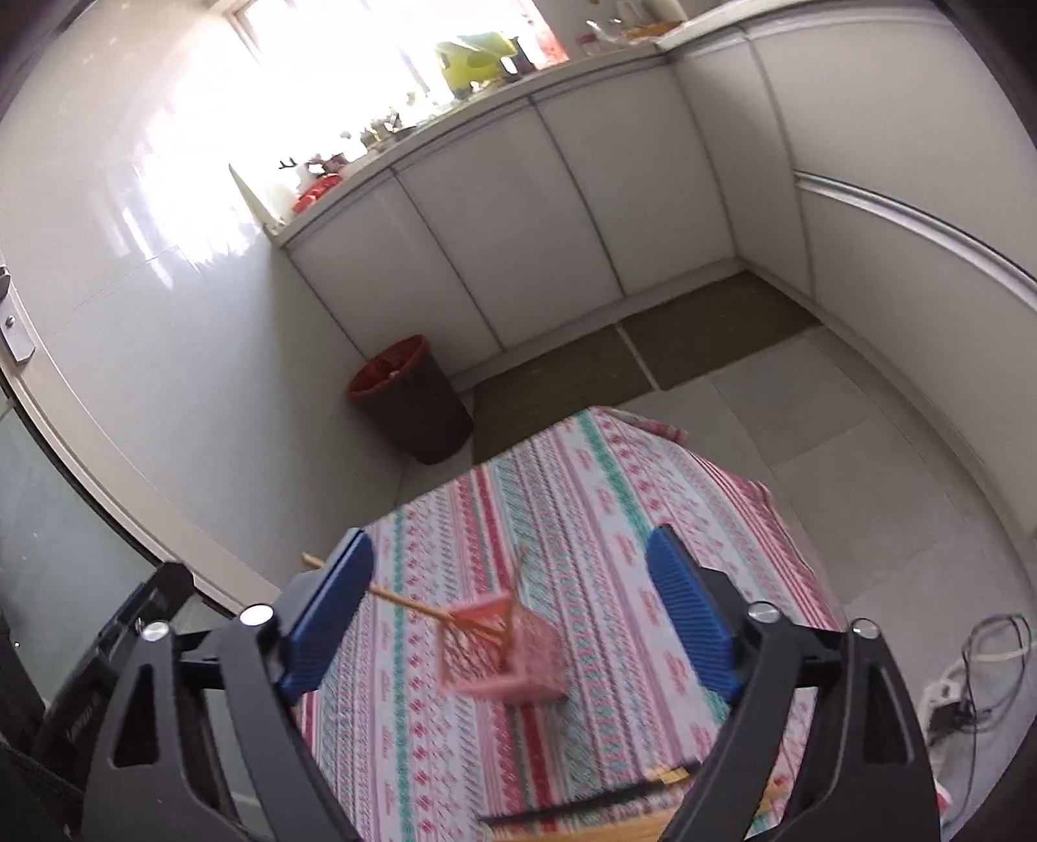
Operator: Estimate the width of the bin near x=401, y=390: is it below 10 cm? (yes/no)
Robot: no
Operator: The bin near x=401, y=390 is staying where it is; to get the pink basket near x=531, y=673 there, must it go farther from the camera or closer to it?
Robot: farther
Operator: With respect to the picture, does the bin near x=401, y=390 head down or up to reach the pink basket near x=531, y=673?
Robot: down
